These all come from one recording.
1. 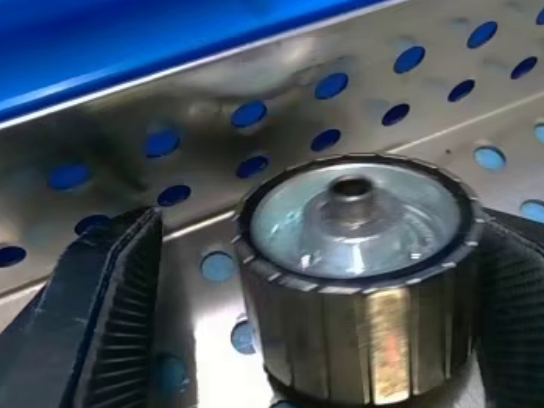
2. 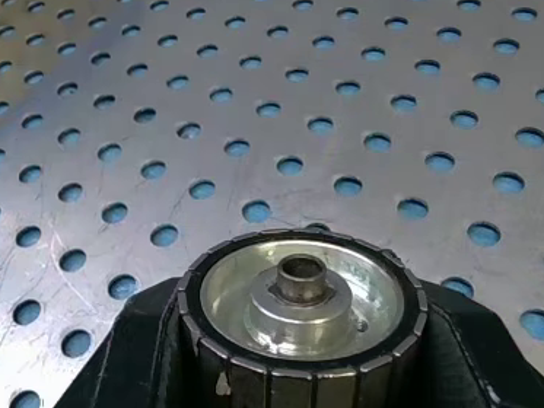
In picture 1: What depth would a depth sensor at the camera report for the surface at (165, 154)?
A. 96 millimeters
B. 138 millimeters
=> A. 96 millimeters
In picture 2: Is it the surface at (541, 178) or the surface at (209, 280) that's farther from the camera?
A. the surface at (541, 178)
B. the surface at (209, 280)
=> A. the surface at (541, 178)
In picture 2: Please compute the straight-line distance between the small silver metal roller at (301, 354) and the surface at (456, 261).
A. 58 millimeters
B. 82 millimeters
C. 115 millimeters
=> A. 58 millimeters
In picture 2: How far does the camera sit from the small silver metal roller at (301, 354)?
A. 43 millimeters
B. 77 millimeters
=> B. 77 millimeters
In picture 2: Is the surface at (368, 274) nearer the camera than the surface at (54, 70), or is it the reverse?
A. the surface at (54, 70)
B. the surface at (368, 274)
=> B. the surface at (368, 274)
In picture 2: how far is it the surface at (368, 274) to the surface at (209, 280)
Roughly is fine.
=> 25 millimeters
